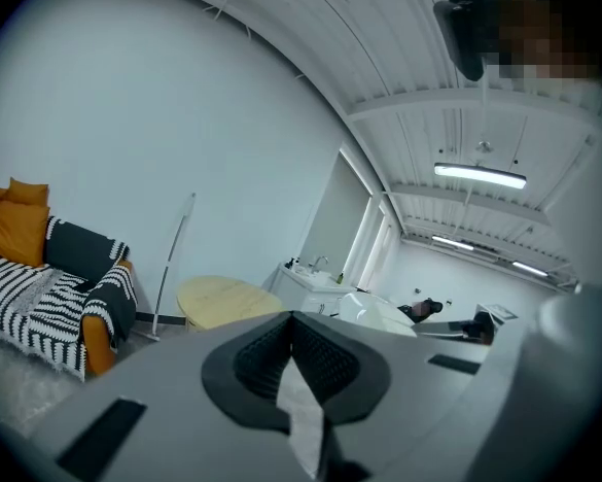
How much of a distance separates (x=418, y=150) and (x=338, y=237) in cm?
158.6

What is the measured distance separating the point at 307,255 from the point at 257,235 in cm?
74.2

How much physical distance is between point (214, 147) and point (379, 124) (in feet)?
5.91

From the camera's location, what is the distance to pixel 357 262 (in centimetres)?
261.5

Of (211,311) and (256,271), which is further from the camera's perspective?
(256,271)

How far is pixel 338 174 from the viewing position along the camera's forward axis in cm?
184.6

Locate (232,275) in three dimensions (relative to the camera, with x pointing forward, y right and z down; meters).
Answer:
(1.192, -0.564, 0.286)

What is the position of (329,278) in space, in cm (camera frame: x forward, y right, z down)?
(190.3, 36.1, 46.9)

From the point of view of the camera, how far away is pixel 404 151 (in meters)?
1.71

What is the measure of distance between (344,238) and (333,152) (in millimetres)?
1216

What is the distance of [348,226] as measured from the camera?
2.30m

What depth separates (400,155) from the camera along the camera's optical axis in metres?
1.80

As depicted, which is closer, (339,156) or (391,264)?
(339,156)

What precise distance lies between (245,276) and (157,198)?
89.2 centimetres

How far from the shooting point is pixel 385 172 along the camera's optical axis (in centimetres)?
225.0

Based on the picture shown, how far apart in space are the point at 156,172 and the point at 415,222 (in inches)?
180.89

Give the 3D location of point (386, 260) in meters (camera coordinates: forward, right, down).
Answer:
(3.880, 2.274, 0.508)

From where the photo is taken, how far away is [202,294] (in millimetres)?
578

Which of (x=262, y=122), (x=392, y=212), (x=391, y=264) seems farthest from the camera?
(x=391, y=264)

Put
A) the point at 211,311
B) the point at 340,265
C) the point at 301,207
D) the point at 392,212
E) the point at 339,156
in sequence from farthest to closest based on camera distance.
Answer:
the point at 392,212 > the point at 340,265 > the point at 339,156 > the point at 301,207 > the point at 211,311

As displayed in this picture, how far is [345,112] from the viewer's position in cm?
132.5

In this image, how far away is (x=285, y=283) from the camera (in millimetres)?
1402
